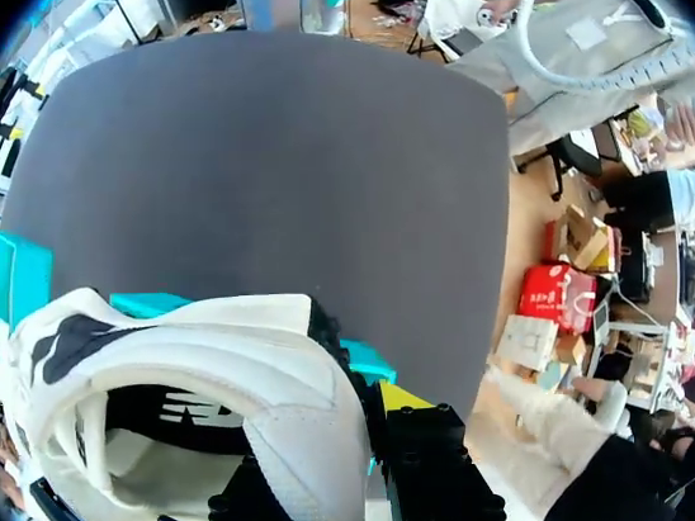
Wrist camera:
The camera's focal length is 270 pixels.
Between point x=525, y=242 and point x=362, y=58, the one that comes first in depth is point x=362, y=58.
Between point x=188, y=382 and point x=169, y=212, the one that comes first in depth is point x=188, y=382.
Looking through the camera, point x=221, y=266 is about 40 centimeters away.
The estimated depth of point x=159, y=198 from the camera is 40 centimeters.
